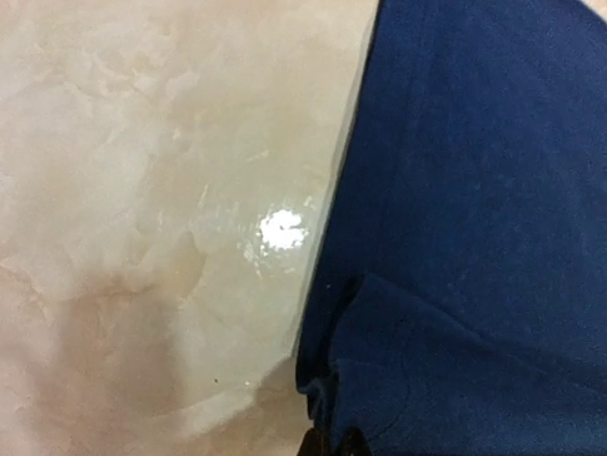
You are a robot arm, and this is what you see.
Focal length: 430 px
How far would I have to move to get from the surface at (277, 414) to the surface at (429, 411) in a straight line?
5.1 cm.

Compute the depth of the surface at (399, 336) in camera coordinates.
12.6 cm.

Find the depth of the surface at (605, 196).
15.5 cm.

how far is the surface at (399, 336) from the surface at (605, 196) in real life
11.7 cm.

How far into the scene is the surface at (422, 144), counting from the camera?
13.9 cm.

